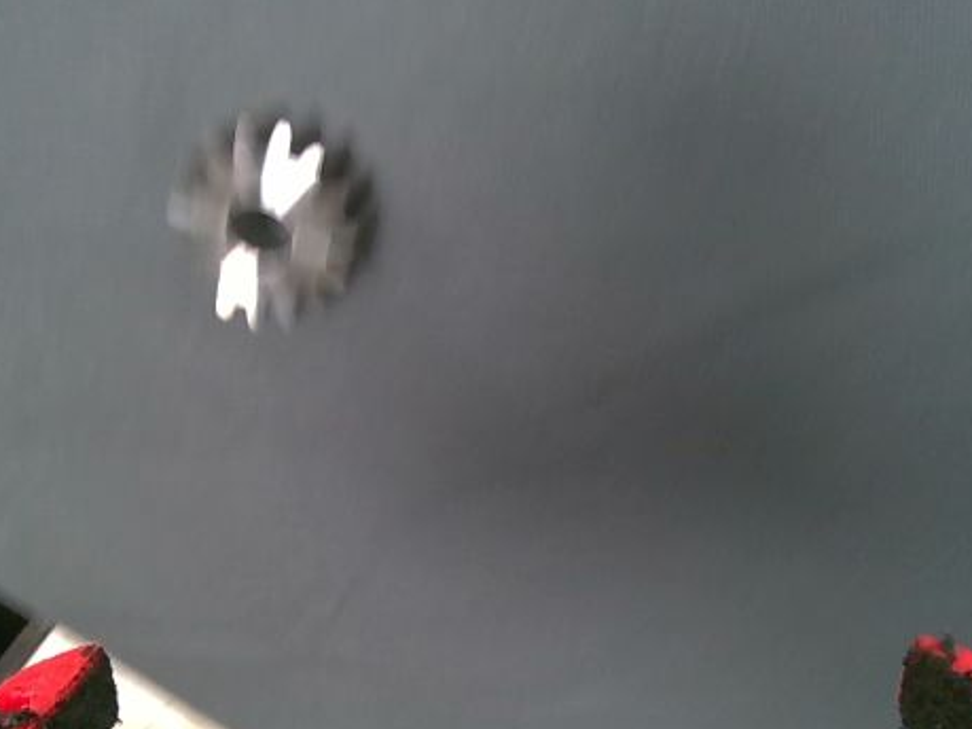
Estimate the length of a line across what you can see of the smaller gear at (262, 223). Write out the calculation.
Real size ≈ 4.4 cm
Edge pixels: (203, 263), (353, 163)
Size in the image = √((353 − 203)² + (263 − 163)²) = 180 px
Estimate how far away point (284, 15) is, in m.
0.162
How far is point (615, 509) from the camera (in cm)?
22.8
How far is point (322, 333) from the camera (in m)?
0.208
